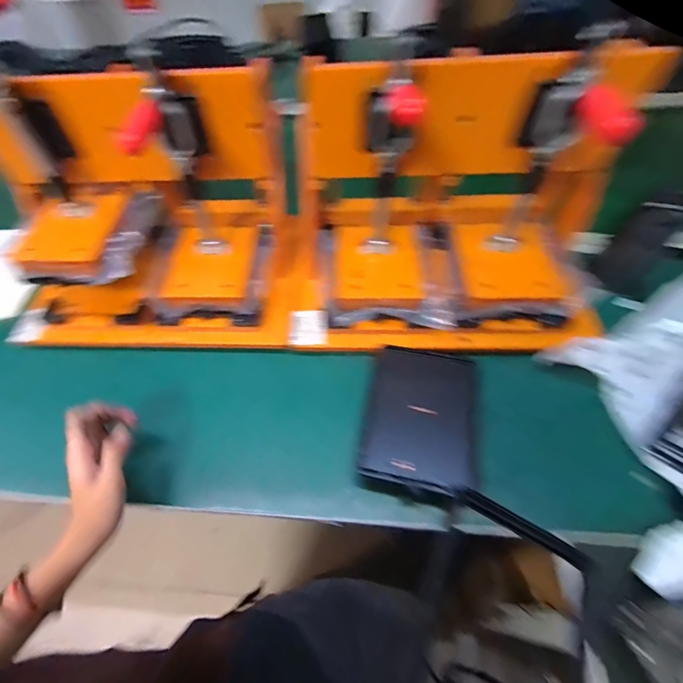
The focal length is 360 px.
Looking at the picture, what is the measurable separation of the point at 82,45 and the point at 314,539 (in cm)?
132.9

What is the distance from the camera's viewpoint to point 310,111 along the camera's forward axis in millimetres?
388

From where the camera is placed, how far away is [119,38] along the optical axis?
90.1 centimetres

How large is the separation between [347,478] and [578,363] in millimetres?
301

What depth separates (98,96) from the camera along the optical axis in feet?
1.291

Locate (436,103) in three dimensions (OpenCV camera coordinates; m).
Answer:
(0.090, -0.231, 0.378)

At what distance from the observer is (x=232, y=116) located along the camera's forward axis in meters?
0.401

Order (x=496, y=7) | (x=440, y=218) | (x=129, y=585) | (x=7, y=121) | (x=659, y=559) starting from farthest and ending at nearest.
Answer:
1. (x=496, y=7)
2. (x=129, y=585)
3. (x=440, y=218)
4. (x=7, y=121)
5. (x=659, y=559)

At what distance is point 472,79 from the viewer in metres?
0.369

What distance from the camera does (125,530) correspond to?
0.890 metres

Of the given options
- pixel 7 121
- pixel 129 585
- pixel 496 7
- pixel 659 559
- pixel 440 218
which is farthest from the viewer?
pixel 496 7

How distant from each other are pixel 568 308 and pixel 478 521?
269 millimetres

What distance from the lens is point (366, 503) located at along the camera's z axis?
390mm

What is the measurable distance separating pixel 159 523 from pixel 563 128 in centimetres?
114.5

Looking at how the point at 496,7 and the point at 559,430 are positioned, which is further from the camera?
the point at 496,7

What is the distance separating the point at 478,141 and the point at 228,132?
277 mm

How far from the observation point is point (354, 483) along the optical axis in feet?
1.308

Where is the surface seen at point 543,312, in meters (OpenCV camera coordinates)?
(0.239, -0.033, 0.458)

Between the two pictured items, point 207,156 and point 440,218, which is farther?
point 440,218

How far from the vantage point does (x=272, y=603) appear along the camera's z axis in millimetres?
435

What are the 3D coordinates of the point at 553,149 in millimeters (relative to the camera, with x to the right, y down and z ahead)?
(207, -189, 390)

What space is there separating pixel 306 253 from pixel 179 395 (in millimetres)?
262

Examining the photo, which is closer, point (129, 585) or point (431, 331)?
point (431, 331)
